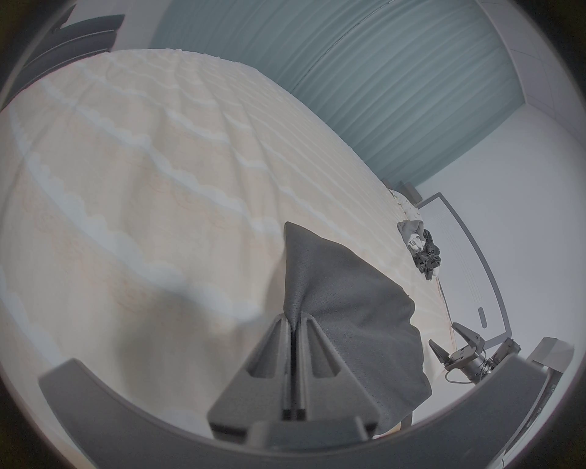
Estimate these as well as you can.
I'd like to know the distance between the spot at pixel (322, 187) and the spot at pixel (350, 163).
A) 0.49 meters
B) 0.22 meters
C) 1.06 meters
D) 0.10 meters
A
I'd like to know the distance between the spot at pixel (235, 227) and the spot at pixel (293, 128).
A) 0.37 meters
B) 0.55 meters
A
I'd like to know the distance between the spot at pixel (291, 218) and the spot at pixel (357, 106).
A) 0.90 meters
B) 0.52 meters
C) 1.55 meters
C
